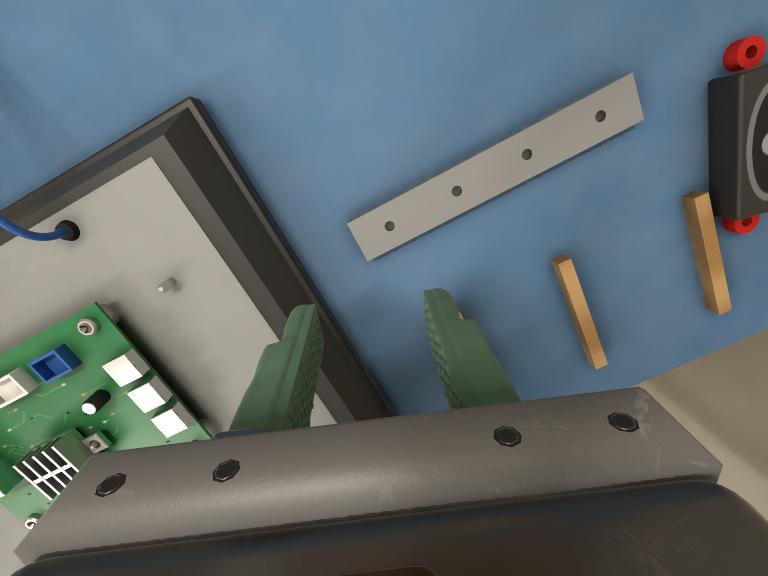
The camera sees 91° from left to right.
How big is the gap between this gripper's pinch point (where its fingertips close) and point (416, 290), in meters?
0.072

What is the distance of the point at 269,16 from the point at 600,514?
0.221 metres

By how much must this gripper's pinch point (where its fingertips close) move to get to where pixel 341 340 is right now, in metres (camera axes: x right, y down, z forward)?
(-0.020, 0.019, 0.063)

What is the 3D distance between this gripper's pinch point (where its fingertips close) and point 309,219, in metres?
0.080

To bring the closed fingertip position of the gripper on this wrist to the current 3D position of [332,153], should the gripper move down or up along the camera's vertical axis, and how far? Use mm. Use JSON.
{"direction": "up", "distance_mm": 84}

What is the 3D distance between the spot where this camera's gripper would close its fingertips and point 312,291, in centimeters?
6.4

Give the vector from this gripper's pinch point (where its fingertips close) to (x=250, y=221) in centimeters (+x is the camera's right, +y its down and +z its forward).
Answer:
(-6.4, -4.7, 3.2)

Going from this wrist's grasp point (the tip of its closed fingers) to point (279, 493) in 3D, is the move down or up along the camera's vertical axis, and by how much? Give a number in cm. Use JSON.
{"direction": "down", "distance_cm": 2.1}

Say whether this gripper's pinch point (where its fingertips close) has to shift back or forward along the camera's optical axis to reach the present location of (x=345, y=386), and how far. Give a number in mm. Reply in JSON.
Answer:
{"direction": "forward", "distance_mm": 61}

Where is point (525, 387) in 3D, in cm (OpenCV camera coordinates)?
(9.6, 6.8, 25.8)

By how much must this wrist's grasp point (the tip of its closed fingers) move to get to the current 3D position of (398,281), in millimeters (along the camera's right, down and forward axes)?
(14, -16, 64)

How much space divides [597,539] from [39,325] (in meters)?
0.251

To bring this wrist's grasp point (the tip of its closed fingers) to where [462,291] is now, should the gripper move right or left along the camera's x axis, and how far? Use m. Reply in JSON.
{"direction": "right", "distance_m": 0.053}

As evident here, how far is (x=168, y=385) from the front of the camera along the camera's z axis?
210mm

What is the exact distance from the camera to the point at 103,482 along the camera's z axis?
0.068m

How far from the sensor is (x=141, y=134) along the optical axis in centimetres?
18.3

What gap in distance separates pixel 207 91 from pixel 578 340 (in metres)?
0.259

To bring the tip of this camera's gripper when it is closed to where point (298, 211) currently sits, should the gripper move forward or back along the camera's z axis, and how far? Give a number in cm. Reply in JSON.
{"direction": "forward", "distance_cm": 4.8}

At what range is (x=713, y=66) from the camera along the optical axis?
0.643 ft

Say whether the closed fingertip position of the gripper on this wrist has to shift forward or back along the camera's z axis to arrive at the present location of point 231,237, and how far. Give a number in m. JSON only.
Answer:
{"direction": "forward", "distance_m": 0.022}
